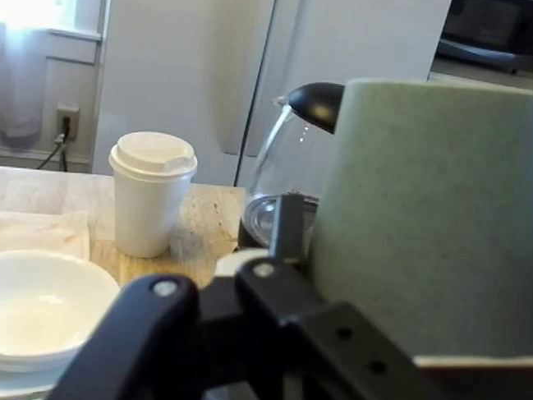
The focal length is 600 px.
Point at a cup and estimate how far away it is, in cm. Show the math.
Pixel: (153, 158)
Opposite edges: (153, 132), (153, 256)
Span in the image = 256 - 132 = 124 px
Physical span ≈ 13.6 cm
Depth = focal length * physical span / span in the image = 600 * 13.6 / 124 = 65.8 cm
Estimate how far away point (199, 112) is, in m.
1.681
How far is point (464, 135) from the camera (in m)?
0.131
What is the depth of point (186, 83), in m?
1.639
